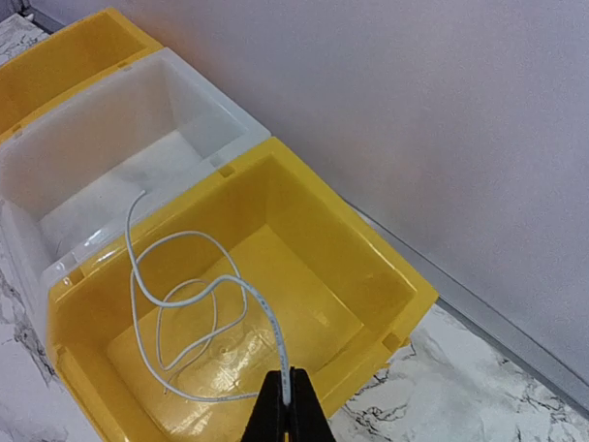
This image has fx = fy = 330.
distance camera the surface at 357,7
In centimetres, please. 14.2 cm
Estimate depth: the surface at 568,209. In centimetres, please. 13.9 cm
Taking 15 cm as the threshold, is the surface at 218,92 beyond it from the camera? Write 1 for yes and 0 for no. 1
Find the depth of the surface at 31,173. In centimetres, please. 18.4 cm
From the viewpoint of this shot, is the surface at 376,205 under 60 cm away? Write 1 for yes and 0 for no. 1
